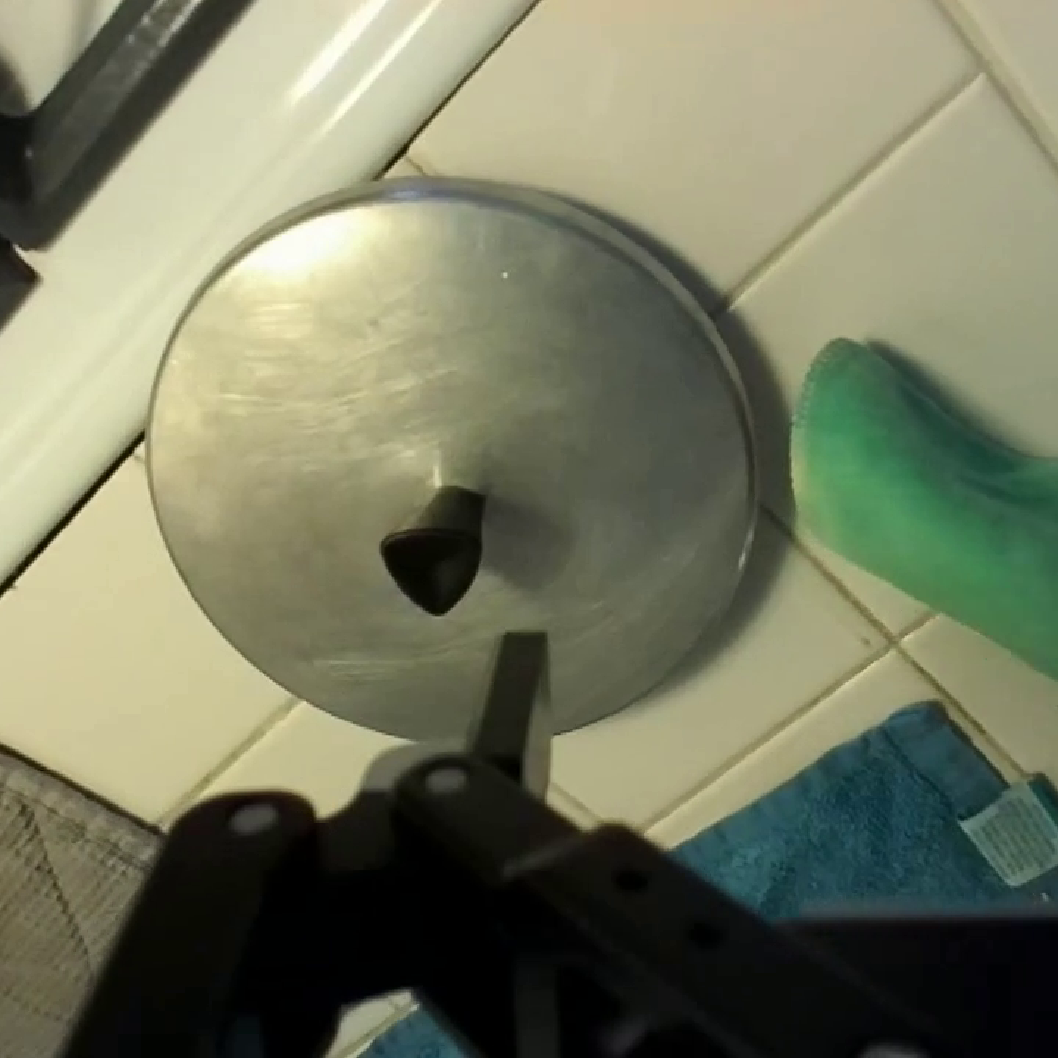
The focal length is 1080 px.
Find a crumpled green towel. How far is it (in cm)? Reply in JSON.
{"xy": [1045, 544], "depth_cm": 22.6}
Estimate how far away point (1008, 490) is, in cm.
25.9
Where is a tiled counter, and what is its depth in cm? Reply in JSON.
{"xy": [679, 118], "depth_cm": 25.8}
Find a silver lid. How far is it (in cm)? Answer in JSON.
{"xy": [576, 338], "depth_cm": 26.1}
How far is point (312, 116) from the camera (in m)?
0.261
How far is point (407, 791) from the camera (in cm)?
11.3
